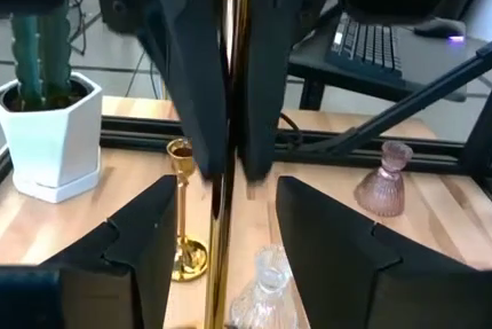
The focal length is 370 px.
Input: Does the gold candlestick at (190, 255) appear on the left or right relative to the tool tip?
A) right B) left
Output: B
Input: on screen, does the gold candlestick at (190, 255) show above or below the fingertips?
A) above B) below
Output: B
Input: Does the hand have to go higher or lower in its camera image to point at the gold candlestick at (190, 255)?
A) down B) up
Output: A
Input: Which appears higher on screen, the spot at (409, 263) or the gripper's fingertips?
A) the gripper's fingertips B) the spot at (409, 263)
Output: A
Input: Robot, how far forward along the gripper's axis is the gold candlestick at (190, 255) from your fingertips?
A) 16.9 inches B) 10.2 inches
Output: B
